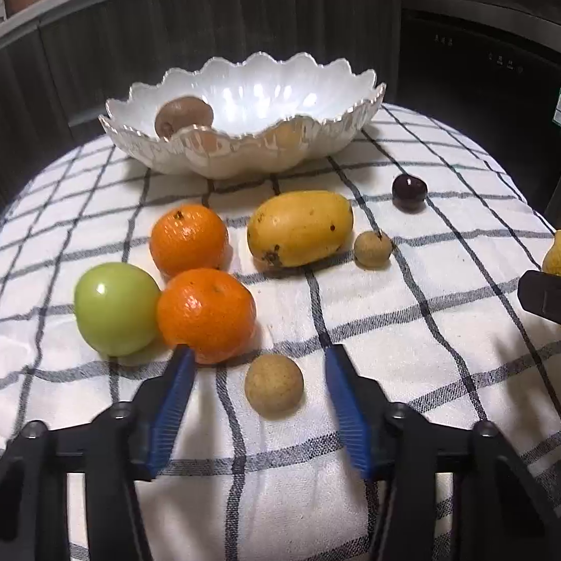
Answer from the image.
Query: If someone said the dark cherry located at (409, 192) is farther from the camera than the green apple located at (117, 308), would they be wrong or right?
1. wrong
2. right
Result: 2
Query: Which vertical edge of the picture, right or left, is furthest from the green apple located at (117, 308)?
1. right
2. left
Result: 1
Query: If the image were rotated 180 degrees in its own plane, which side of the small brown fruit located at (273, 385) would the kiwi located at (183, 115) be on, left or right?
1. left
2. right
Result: 2
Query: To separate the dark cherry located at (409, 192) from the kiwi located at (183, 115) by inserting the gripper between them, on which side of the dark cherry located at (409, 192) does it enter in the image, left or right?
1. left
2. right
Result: 1
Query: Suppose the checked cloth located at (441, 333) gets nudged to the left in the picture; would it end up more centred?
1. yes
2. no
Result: 1
